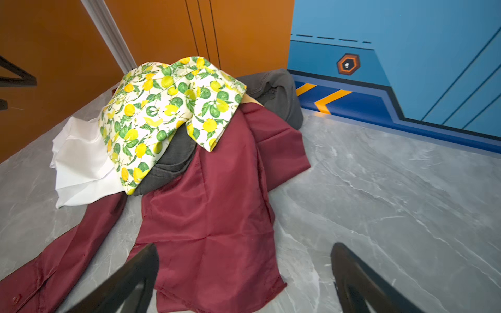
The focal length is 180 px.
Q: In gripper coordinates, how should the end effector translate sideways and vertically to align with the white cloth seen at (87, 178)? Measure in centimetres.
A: Go 28 centimeters left and 10 centimeters down.
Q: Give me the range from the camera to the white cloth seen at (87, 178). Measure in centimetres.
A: The depth is 32 centimeters.
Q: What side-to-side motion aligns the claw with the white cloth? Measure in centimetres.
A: Approximately 28 centimeters left.
